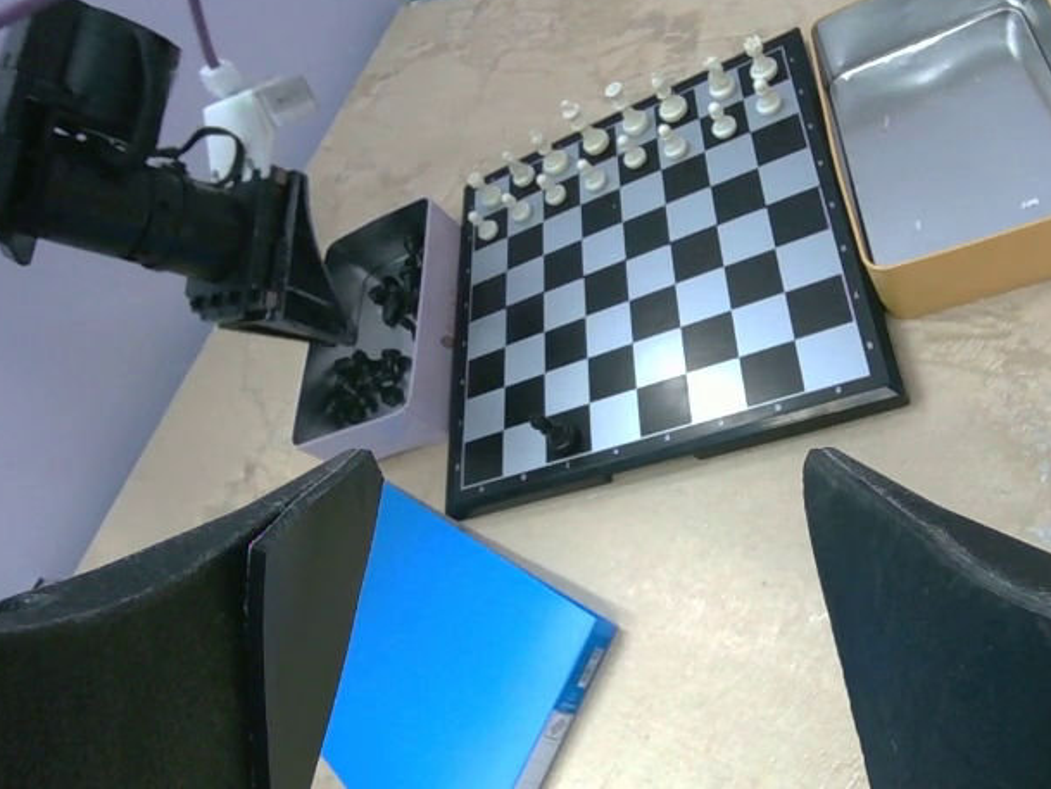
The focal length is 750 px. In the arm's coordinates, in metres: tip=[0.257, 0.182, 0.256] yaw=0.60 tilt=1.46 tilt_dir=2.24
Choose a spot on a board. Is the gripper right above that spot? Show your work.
Board: at (672, 313)
Going straight down, the gripper lands at: (874, 667)
Offset right in the picture ≈ -0.075 m
Offset up in the picture ≈ 0.205 m
Picture right, in the arm's axes = (cos(yaw), sin(yaw)) = (cos(0.60), sin(0.60)) = (0.825, 0.565)
Picture up, in the arm's axes = (-sin(yaw), cos(yaw)) = (-0.565, 0.825)
Move = offset right × picture right + offset up × picture up = -0.075 × (0.825, 0.565) + 0.205 × (-0.565, 0.825) = (-0.178, 0.127) m
Target = tip + move = (0.257, 0.182) + (-0.178, 0.127) = (0.079, 0.309) m
Length of the move = √((-0.178)² + 0.127²) = 0.219 m
Lined up (within 0.02 m)? 0.219 ≥ 0.02, so no
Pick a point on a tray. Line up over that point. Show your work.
Tray: at (972, 119)
Going straight down, the gripper lands at: (874, 667)
Offset right in the picture ≈ 0.108 m
Offset up in the picture ≈ 0.280 m
Picture right, in the arm's axes = (cos(yaw), sin(yaw)) = (cos(0.60), sin(0.60)) = (0.825, 0.565)
Picture up, in the arm's axes = (-sin(yaw), cos(yaw)) = (-0.565, 0.825)
Move = offset right × picture right + offset up × picture up = 0.108 × (0.825, 0.565) + 0.280 × (-0.565, 0.825) = (-0.069, 0.292) m
Target = tip + move = (0.257, 0.182) + (-0.069, 0.292) = (0.188, 0.474) m
Length of the move = √((-0.069)² + 0.292²) = 0.300 m
Lined up before moving (within 0.02 m)? 0.300 ≥ 0.02, so no
